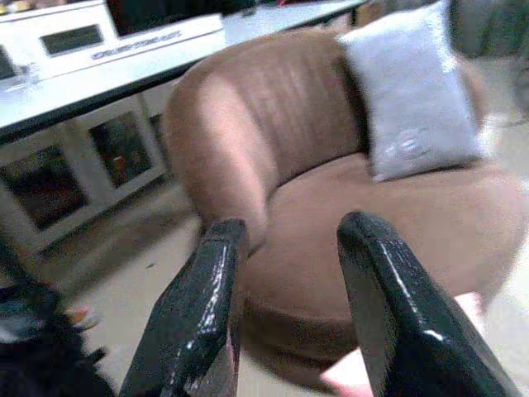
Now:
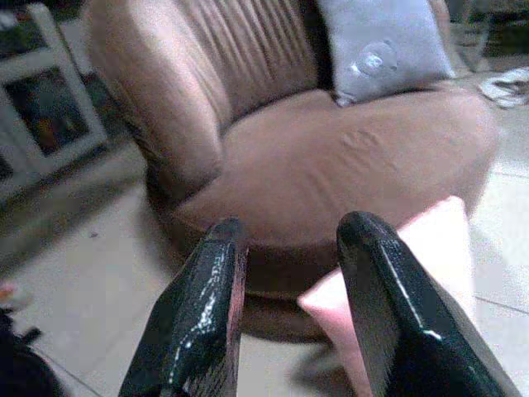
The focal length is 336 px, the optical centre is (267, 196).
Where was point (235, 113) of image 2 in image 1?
[282, 178]
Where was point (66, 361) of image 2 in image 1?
hidden
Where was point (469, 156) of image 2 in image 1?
[492, 248]
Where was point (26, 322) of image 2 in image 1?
[94, 340]
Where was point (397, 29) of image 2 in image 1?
[432, 116]
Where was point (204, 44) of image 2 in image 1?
[256, 123]
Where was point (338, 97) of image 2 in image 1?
[375, 174]
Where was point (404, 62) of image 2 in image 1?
[438, 146]
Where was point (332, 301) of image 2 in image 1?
[350, 378]
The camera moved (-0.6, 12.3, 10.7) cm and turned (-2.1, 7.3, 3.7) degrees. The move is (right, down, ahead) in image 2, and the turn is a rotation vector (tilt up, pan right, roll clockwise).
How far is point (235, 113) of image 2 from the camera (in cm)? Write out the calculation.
In image 1: (282, 178)
Lens distortion: small
Corrected for the turn = (282, 178) rotated by (2.1, -7.3, -3.7) degrees = (238, 166)
Disparity in y = 166 − 113 = 53 px
Pixels from centre = 166 − 196 = -30 px
Depth = (focal length × move down − pixels from centre × move ahead) / disparity = (336 × 12.3 − (-30) × 10.7) / 53 = (4132.8 − (-321)) / 53 = 4453.8 / 53 = 84.0 cm
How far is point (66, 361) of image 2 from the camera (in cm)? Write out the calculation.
In image 1: hidden, so can't triangulate
Depth by eye ≈ 77.7 cm
